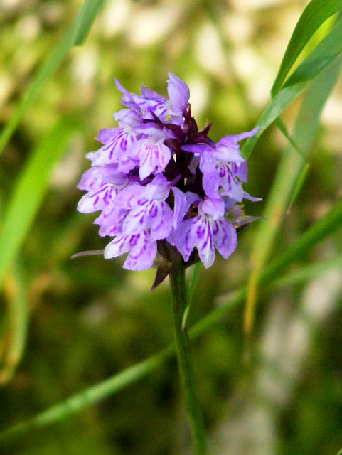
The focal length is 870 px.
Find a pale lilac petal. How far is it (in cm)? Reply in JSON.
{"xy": [135, 249], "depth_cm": 20.0}
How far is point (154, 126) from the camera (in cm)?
19.5
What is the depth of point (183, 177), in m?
0.200
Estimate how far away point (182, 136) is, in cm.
20.0
